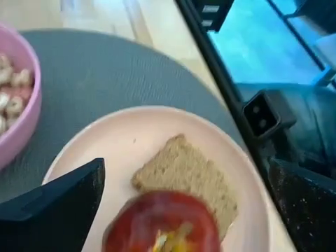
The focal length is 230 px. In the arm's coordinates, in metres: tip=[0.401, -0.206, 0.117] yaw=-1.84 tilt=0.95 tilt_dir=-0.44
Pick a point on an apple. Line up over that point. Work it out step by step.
Apple: at (162, 224)
Where the gripper would land: (169, 190)
Offset right in the image: about -0.005 m
Offset up in the image: about -0.020 m
Image right, in the arm's axes = (cos(yaw), sin(yaw)) = (cos(-1.84), sin(-1.84)) = (-0.266, -0.964)
Image up, in the arm's axes = (-sin(yaw), cos(yaw)) = (0.964, -0.266)
Move = offset right * image right + offset up * image up = -0.005 * (-0.266, -0.964) + (-0.020) * (0.964, -0.266) = (-0.018, 0.010) m
New position = tip + move = (0.401, -0.206) + (-0.018, 0.010) = (0.383, -0.196) m
Distance to move = sqrt((-0.018)^2 + 0.010^2) = 0.021 m
Lined up to begin with (within 0.02 m)? 0.021 >= 0.02, so no
